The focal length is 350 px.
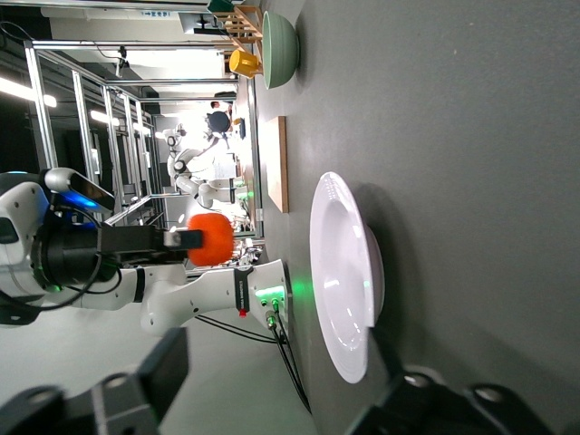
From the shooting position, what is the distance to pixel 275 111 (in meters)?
0.973

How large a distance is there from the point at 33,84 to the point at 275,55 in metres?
2.025

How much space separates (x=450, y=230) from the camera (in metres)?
0.228

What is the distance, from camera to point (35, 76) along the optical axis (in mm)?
1945

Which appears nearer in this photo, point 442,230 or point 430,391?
point 430,391

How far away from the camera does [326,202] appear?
414 mm

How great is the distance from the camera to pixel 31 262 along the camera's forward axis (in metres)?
0.366

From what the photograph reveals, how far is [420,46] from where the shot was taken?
246 mm

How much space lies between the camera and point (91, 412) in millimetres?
99

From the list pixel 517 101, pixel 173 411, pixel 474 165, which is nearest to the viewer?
pixel 517 101

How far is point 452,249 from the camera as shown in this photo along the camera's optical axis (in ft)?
0.746

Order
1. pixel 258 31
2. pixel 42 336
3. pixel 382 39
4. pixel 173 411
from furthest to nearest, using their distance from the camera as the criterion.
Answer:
pixel 42 336 → pixel 258 31 → pixel 173 411 → pixel 382 39

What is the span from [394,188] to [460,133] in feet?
0.315

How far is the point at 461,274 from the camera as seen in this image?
0.220 m

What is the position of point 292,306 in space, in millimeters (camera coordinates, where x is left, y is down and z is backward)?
(2, 235, -936)

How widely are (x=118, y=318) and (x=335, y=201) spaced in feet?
3.752

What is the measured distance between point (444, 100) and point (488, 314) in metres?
0.134

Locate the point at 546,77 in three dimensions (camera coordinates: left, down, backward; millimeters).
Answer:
(-111, -62, -152)

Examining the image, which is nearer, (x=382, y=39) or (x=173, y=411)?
(x=382, y=39)

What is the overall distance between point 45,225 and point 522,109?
433mm

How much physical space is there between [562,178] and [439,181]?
0.292 ft

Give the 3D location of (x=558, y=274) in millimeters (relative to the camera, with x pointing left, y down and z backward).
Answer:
(-117, 24, -153)

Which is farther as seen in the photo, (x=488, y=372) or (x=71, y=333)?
(x=71, y=333)
